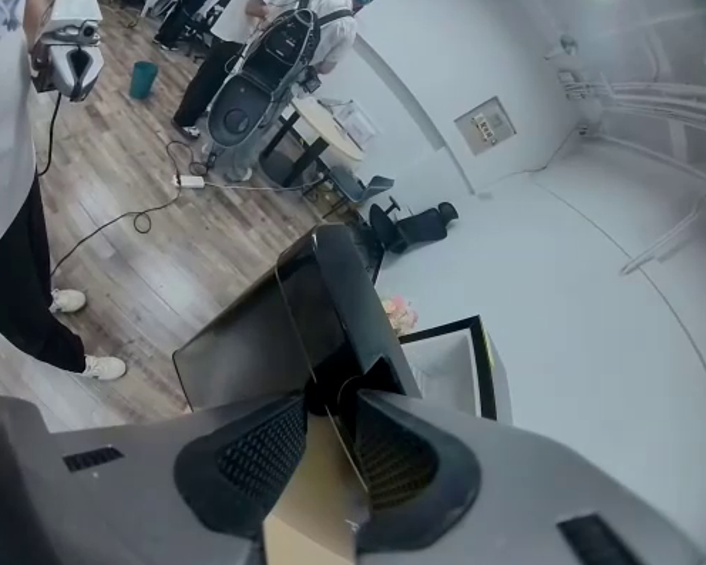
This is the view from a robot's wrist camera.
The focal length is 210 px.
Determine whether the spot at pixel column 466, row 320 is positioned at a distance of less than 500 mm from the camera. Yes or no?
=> Yes.
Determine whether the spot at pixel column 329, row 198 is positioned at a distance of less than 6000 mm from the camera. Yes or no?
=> Yes.
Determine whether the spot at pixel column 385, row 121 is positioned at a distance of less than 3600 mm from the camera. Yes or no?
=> Yes.
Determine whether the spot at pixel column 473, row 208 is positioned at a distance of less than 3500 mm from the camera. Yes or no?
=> Yes.
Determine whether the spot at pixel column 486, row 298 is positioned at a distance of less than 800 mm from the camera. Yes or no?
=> No.
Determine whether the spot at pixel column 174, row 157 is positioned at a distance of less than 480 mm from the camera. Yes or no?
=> No.
